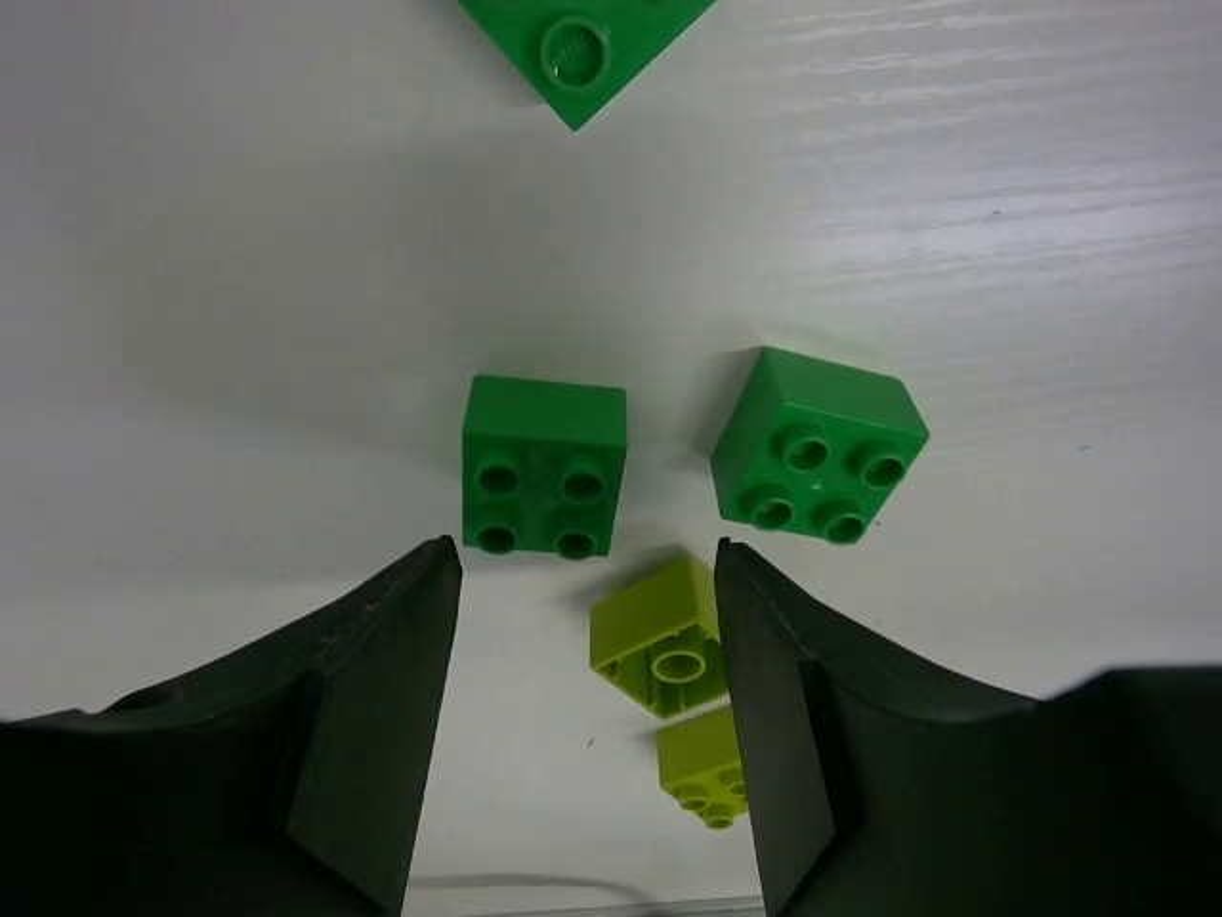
The physical width of the green brick near (x=548, y=465) comes out to 3 cm.
The estimated depth of the green brick near (x=548, y=465) from the camera is 14 cm.
Checking the small lime brick near (x=701, y=770) against the desk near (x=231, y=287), the farther from the camera turns out to be the small lime brick.
